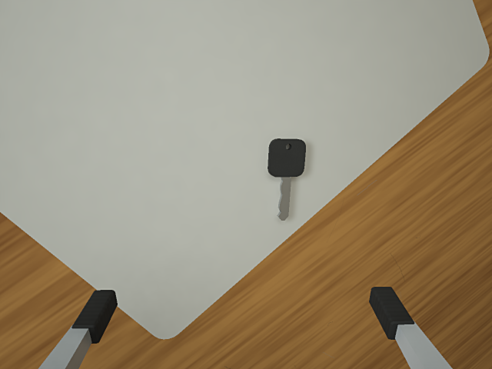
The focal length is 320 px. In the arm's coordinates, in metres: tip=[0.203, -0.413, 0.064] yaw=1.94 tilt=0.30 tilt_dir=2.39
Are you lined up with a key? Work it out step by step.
Key: pixel (286, 167)
Going straight down, the gripper lands at: (205, 219)
Error right in the image ≈ 0.053 m
Error up in the image ≈ 0.031 m
Image right, in the arm's axes = (cos(yaw), sin(yaw)) = (cos(1.94), sin(1.94)) = (-0.361, 0.933)
Image up, in the arm's axes = (-sin(yaw), cos(yaw)) = (-0.933, -0.361)
Move = error right × image right + error up × image up = 0.053 × (-0.361, 0.933) + 0.031 × (-0.933, -0.361) = (-0.048, 0.038) m
Goal = tip + move = (0.203, -0.413) + (-0.048, 0.038) = (0.155, -0.375) m
Length of the move = √((-0.048)² + 0.038²) = 0.061 m
Lined up (within 0.02 m)? 0.061 ≥ 0.02, so no
